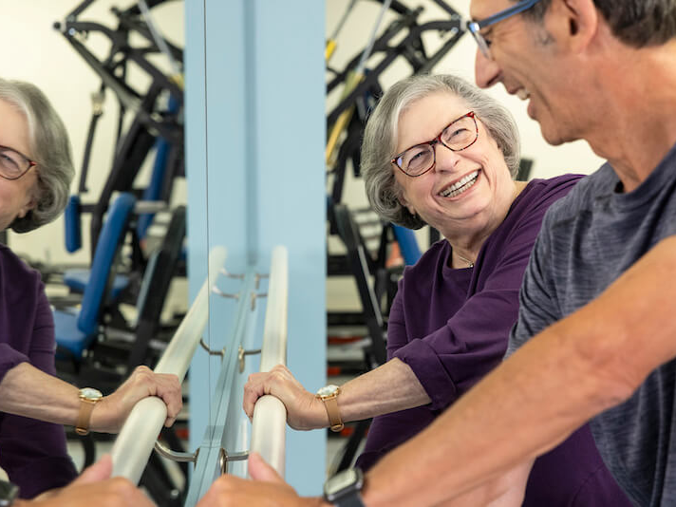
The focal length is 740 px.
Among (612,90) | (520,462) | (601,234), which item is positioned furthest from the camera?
(601,234)

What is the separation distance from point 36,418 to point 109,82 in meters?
0.23

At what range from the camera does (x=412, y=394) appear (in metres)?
1.28

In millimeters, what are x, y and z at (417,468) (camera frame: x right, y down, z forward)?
(68, 184, 635)

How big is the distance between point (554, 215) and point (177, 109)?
0.61 m

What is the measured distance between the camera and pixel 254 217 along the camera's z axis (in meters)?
2.39

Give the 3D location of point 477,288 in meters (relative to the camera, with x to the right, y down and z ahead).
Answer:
(0.27, 0.07, 1.41)

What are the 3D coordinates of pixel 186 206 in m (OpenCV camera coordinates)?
(-0.24, -0.07, 1.19)

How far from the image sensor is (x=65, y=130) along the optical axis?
41 centimetres

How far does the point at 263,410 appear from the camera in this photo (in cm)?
90

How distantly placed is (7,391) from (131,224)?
0.47 meters

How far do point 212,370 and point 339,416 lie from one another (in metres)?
0.32

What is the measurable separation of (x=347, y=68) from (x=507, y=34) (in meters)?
3.09

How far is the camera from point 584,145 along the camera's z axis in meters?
5.92

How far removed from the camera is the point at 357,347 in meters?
3.64

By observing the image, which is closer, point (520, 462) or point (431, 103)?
point (520, 462)

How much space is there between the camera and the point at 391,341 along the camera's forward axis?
1594 millimetres

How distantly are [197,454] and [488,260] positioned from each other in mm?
658

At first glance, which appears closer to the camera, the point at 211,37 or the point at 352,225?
the point at 211,37

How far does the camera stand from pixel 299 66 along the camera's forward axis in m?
2.31

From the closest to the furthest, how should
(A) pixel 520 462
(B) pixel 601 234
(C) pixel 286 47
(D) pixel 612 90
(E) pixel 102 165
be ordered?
(E) pixel 102 165
(A) pixel 520 462
(D) pixel 612 90
(B) pixel 601 234
(C) pixel 286 47

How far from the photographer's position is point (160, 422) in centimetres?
70

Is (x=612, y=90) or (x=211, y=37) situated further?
(x=211, y=37)
